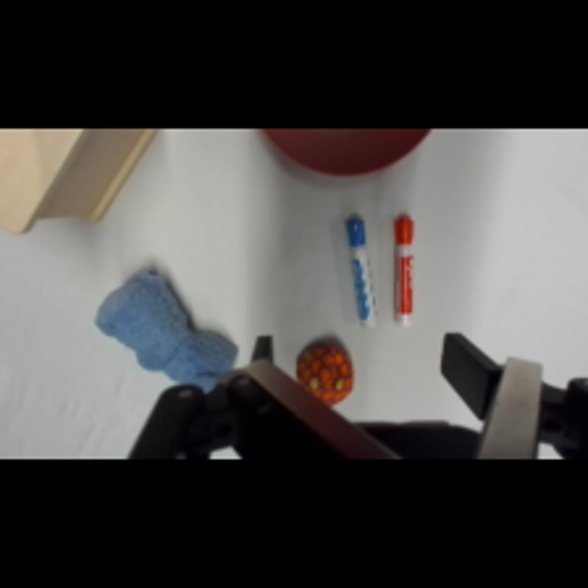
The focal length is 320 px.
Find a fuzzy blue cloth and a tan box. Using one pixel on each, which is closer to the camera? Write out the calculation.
Fuzzy blue cloth: at (143, 316), depth ≈ 30.5 cm
Tan box: at (43, 171), depth ≈ 22.8 cm
Comparison: 22.8 < 30.5
Closer to the camera: tan box
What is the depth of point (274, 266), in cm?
35.7
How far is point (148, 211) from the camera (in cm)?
33.9
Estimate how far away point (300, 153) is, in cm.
29.0
